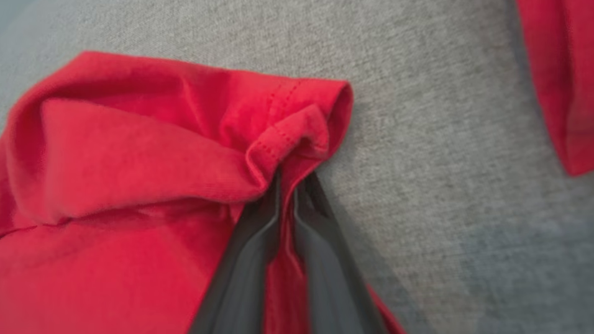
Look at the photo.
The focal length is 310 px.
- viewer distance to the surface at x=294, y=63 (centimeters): 10.4
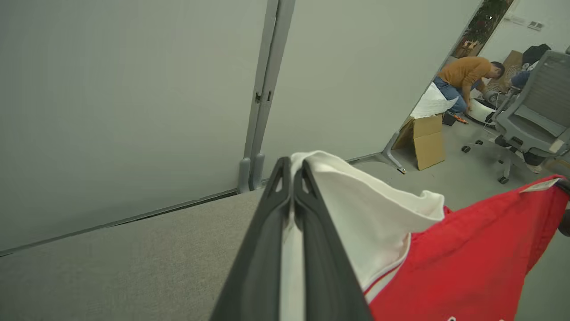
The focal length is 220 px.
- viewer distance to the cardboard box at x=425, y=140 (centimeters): 123.2
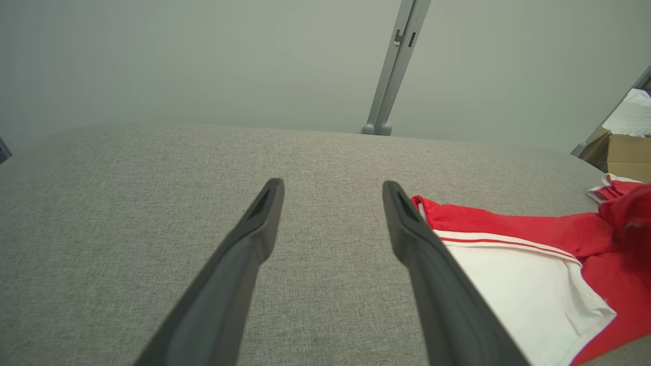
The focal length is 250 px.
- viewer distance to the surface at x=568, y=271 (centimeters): 22.7
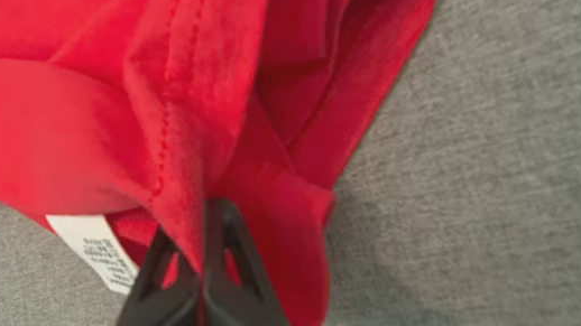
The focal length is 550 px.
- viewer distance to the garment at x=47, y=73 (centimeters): 13.7
